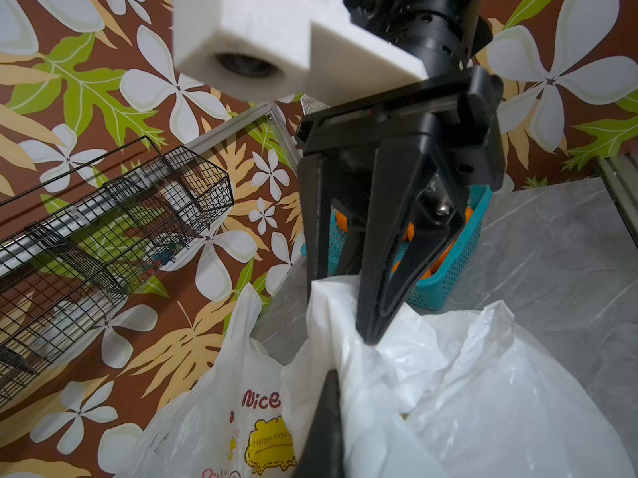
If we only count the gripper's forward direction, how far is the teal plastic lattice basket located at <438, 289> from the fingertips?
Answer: approximately 270 millimeters
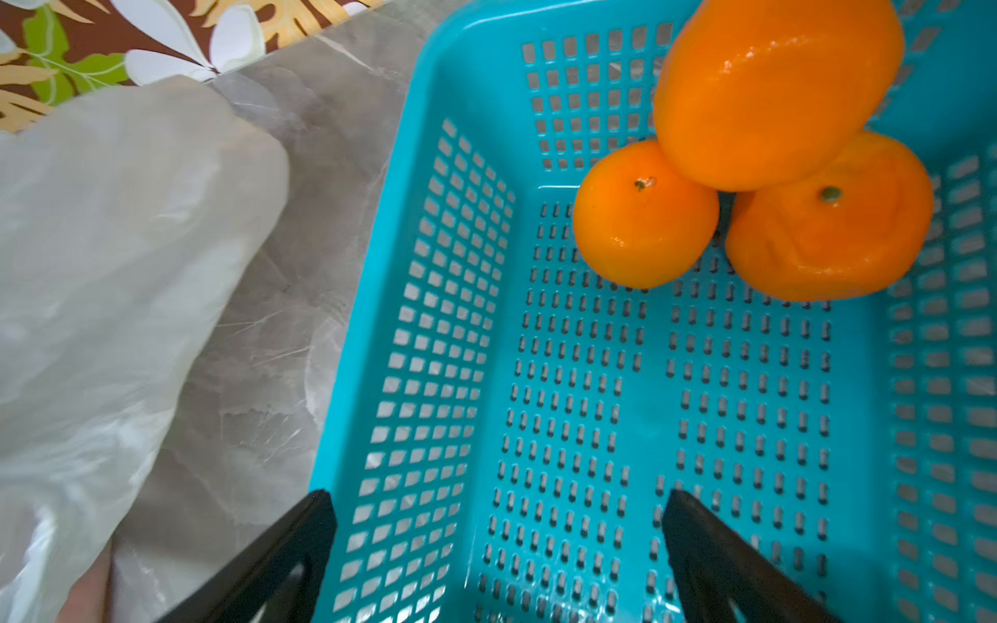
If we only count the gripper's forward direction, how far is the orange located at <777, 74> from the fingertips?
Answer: approximately 73 millimeters
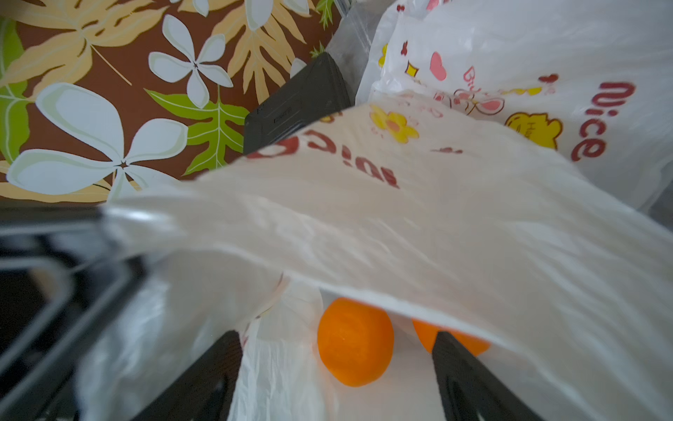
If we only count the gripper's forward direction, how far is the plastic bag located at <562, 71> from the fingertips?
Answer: approximately 187 millimeters
